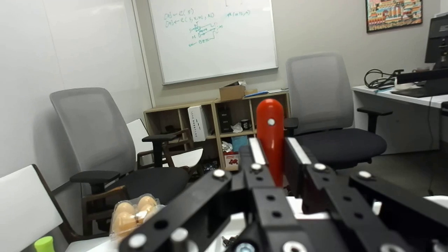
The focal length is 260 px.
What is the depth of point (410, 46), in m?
2.648
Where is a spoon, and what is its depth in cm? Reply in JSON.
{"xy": [270, 112], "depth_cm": 16.0}
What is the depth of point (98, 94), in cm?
173.8
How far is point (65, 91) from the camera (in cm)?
147.6
